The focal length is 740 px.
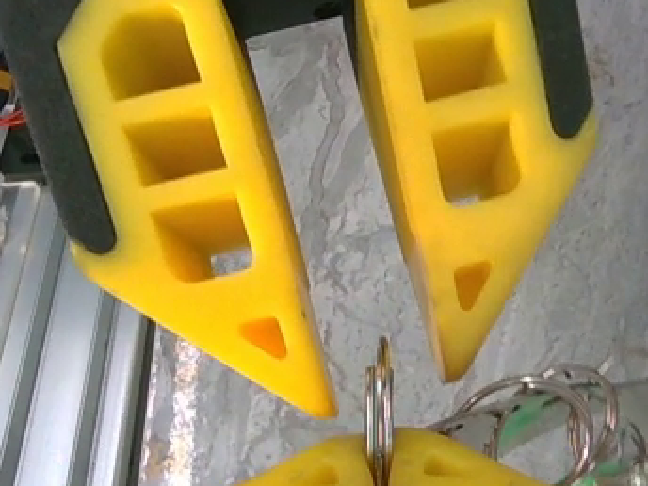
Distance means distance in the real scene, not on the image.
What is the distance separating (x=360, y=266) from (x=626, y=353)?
0.380 ft

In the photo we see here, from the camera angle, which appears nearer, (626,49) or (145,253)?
(145,253)

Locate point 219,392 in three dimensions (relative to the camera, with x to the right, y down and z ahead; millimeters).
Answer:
(-42, 60, 306)

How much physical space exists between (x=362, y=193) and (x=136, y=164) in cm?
25.5

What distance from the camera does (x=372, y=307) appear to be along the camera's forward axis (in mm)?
315

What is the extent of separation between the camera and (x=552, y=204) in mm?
93

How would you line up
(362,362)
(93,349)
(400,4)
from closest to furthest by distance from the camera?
(400,4)
(362,362)
(93,349)

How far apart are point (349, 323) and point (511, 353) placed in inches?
2.67

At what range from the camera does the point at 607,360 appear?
0.290 meters

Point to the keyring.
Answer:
(379, 404)

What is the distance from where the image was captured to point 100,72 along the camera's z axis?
0.089 m

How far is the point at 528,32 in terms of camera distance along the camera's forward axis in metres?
0.090

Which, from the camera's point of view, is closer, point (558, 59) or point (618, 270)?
point (558, 59)

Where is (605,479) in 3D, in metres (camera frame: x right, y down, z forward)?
(0.103, 0.086, 0.268)

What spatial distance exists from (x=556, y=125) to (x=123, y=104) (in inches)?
2.12

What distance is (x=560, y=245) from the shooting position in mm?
318

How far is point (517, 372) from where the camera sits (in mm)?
293

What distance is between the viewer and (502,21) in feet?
0.293
